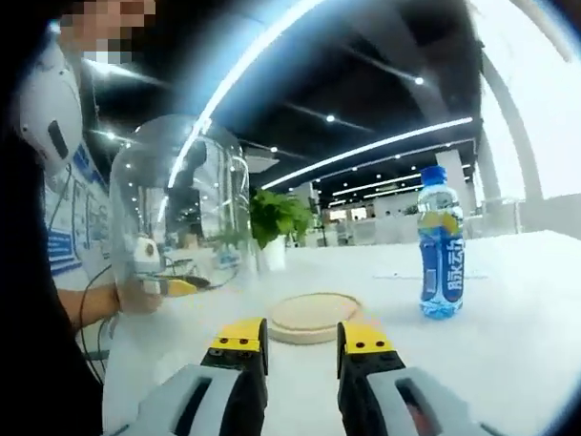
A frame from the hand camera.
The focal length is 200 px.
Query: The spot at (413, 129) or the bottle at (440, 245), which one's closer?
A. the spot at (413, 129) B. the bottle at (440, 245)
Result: B
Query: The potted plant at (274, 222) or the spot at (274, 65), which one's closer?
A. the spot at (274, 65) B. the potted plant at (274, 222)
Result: B
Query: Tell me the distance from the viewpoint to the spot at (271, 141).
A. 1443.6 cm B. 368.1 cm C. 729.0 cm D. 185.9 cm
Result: B
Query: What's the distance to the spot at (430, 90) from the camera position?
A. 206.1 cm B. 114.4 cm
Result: A
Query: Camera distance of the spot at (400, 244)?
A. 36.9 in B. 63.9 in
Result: A
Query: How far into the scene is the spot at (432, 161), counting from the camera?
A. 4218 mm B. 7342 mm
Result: A
